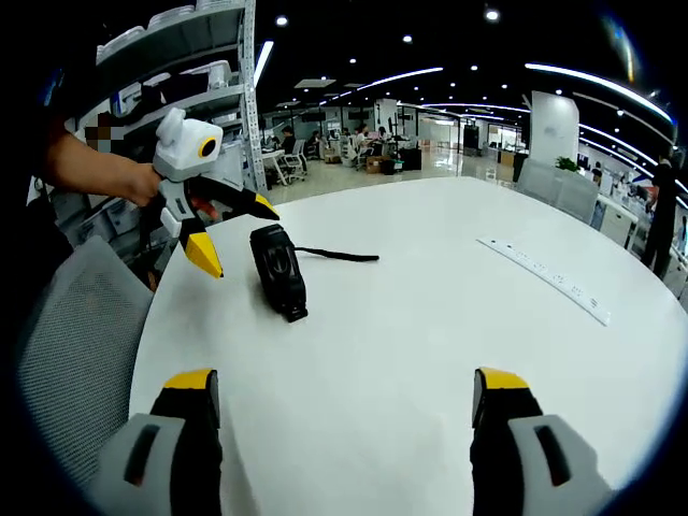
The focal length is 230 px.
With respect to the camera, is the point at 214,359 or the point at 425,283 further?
the point at 425,283

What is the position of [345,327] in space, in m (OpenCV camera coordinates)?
(-0.002, 0.066, 0.236)

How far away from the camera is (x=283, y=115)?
5.035 metres

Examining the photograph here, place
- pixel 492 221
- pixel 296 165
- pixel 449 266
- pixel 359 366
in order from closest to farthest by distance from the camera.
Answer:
1. pixel 359 366
2. pixel 449 266
3. pixel 492 221
4. pixel 296 165

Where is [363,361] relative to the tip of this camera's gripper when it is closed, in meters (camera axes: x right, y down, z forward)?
(0.011, 0.028, 0.072)

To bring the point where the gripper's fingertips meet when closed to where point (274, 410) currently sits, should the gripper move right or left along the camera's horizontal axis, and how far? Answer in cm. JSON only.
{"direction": "left", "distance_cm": 6.5}

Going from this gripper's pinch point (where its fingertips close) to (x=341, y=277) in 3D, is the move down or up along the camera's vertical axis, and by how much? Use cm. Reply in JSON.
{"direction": "up", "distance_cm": 4.5}

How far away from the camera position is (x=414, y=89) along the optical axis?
477.3 centimetres

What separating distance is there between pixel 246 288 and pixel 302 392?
0.184 meters

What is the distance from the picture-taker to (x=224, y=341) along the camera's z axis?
220mm

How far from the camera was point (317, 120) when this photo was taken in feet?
17.505

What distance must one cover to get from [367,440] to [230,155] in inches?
50.77

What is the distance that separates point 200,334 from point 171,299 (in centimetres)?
12.2

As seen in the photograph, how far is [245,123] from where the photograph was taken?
1.218 m

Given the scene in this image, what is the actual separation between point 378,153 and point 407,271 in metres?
4.862

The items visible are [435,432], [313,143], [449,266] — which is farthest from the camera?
[313,143]

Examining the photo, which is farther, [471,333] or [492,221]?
[492,221]

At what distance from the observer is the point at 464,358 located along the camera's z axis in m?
0.186

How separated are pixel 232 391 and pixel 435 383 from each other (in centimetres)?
18.5

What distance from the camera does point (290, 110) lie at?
501.7cm

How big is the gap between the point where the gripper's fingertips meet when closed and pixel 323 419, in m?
0.071

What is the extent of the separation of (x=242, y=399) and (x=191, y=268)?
30.4 cm

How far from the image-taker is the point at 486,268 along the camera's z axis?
305 mm

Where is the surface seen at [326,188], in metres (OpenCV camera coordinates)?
(-0.340, -1.239, 3.510)

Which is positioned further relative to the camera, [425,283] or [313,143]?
[313,143]

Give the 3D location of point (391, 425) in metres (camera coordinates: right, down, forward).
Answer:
(0.035, 0.124, 0.143)

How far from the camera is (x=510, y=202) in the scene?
0.591 metres
